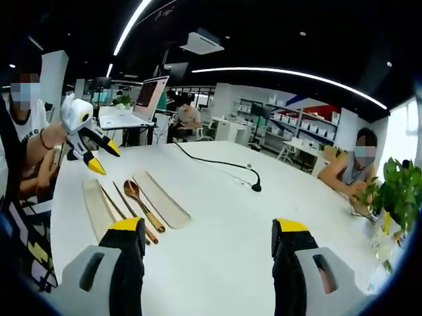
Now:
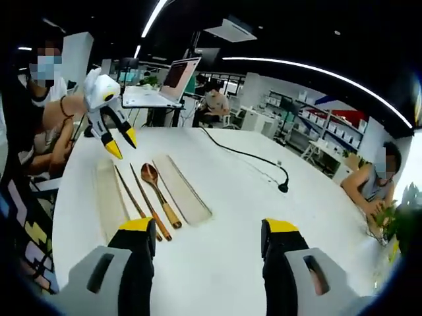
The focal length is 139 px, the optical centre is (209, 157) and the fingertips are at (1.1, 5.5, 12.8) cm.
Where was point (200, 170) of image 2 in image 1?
[176, 182]
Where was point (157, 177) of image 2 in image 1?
[139, 191]
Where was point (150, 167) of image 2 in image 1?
[131, 183]
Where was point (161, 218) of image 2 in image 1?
[146, 224]
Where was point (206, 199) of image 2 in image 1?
[185, 205]
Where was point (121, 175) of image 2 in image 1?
[107, 193]
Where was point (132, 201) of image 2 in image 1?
[119, 214]
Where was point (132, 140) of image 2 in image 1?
[115, 150]
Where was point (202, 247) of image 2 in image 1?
[186, 247]
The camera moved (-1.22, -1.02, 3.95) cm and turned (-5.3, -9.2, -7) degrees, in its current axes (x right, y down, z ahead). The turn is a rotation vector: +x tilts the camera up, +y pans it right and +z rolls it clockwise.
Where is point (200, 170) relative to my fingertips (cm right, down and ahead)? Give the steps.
Same point in image 1: (176, 182)
Lens distortion: small
With the camera's turn undone = (176, 182) rotated by (5.3, 9.2, 7) degrees = (197, 166)
Parallax in y = 166 − 170 = -4 px, too small to triangulate
Depth by eye ≈ 39.4 cm
Right of the camera ≈ -2.7 cm
Down from the camera ≈ 3.8 cm
From the fingertips = (right, down, depth) − fingertips = (-2.7, 3.8, 39.4) − (1.1, 5.5, 12.8) = (-3.8, -1.7, 26.6) cm
Between the fingers? no
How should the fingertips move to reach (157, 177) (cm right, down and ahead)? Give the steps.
Same point in image 1: (139, 191)
Lens distortion: too large to triangulate
Depth by eye ≈ 30.6 cm
Right of the camera ≈ -12.0 cm
Down from the camera ≈ 4.6 cm
From the fingertips = (right, down, depth) − fingertips = (-12.0, 4.6, 30.6) − (1.1, 5.5, 12.8) = (-13.1, -0.9, 17.8) cm
Between the fingers? no
